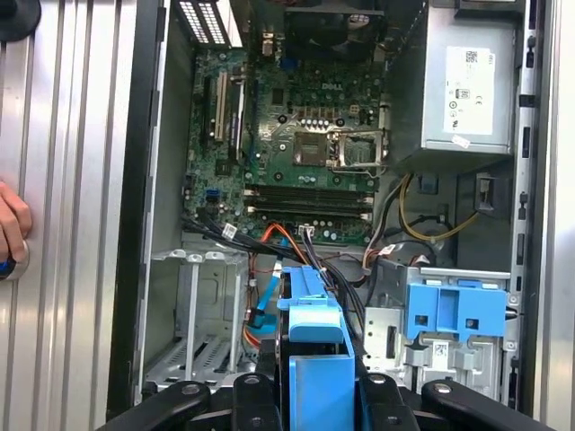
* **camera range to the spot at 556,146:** 47.0 cm.
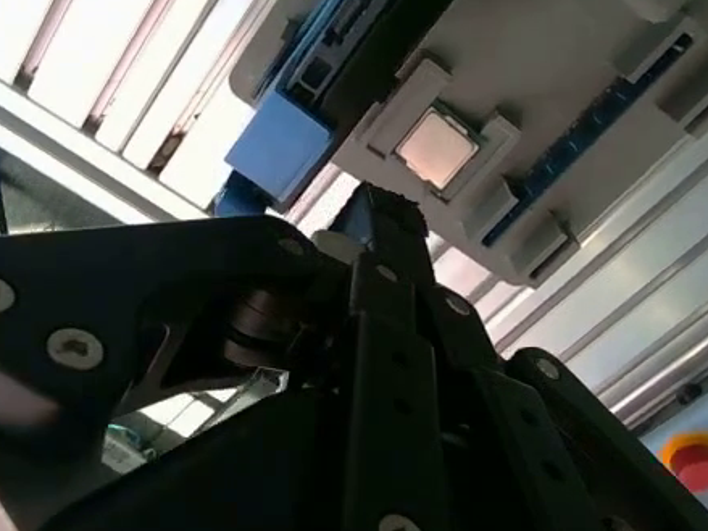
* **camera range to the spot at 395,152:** 33.8 cm.
